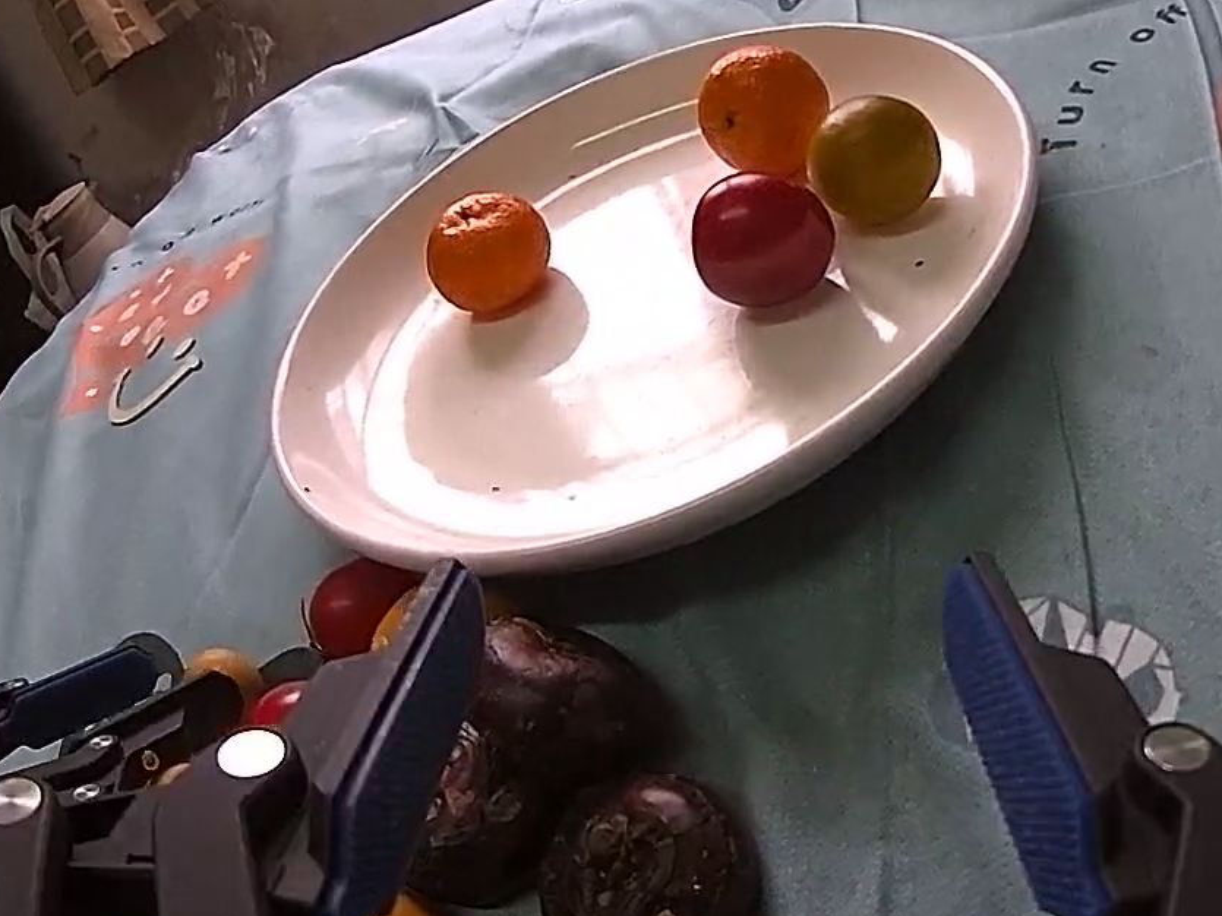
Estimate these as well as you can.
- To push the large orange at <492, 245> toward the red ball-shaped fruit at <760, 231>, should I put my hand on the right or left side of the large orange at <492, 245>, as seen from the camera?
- left
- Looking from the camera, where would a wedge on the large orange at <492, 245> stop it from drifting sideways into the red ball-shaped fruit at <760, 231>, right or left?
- right
